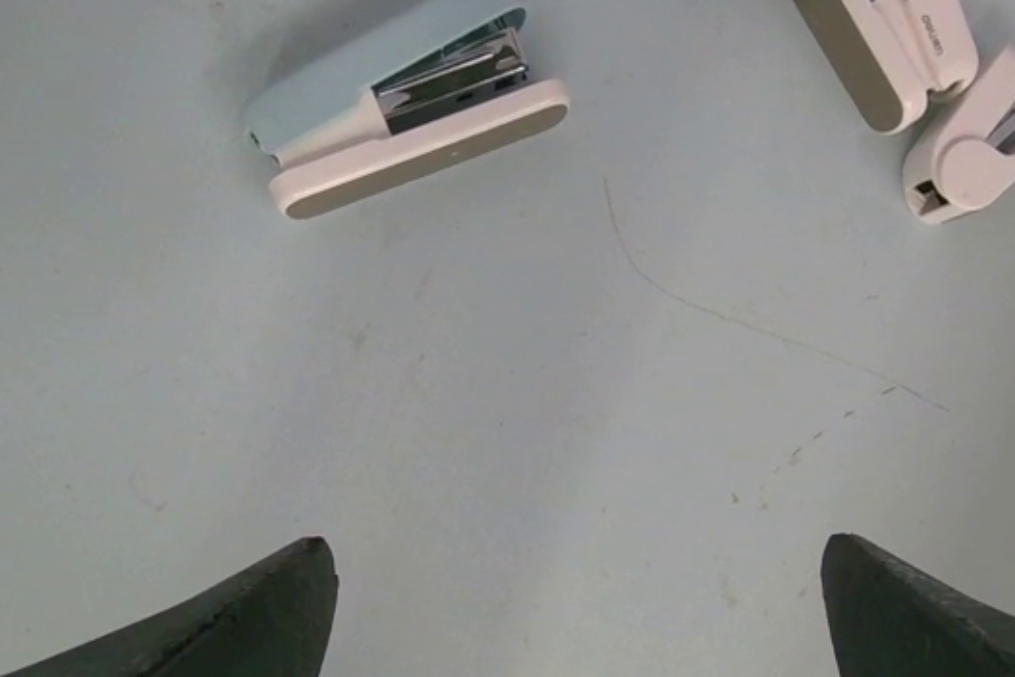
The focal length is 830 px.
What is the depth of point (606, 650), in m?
0.324
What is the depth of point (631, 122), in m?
0.308
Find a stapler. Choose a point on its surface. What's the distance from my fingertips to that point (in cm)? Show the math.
Where the fingertips would meet: pixel (576, 550), depth ≈ 14.9 cm
Stapler: pixel (423, 97), depth ≈ 27.2 cm
Forward = object depth - fingertip depth = 27.2 - 14.9 = 12.3 cm
Right of the fingertips ≈ -5.3 cm
Down from the fingertips ≈ -13.5 cm
Straight-line distance = sqrt(forward^2 + right^2 + down^2) = sqrt(12.3^2 + (-5.3)^2 + (-13.5)^2) = 19.0 cm
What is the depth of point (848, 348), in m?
0.329
